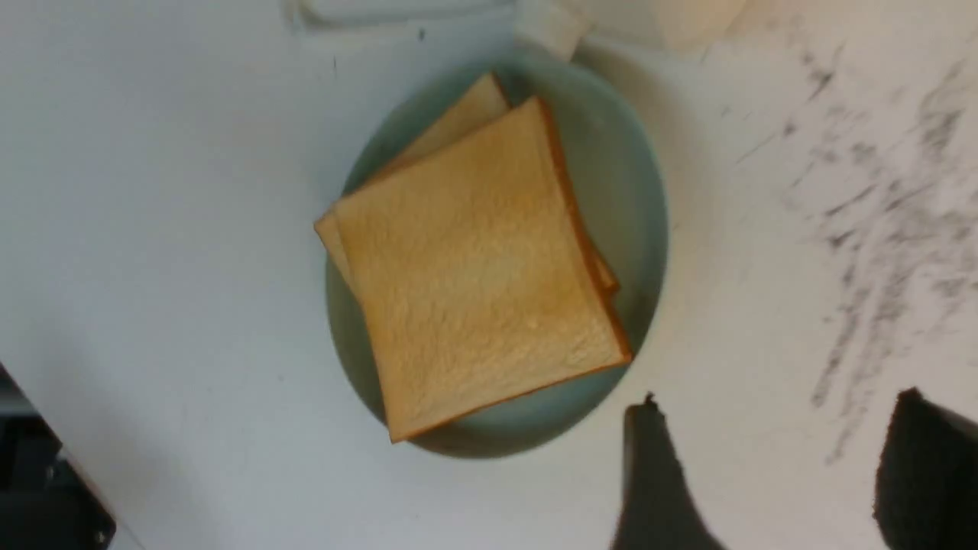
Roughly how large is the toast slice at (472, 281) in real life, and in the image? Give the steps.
True size ≈ 11.6 cm
Edges: (430, 156), (511, 397)
Size in the image = √((511 − 430)² + (397 − 156)²) = 254 px
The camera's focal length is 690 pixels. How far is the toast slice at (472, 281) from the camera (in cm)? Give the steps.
Depth = focal length × true size / size in the image = 690 × 11.6 / 254 = 31.5 cm
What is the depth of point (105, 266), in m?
0.517
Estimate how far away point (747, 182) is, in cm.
29.4
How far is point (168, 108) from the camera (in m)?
0.506
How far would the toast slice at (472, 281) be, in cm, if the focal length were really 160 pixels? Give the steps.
Depth = focal length × true size / size in the image = 160 × 11.6 / 254 = 7.3 cm
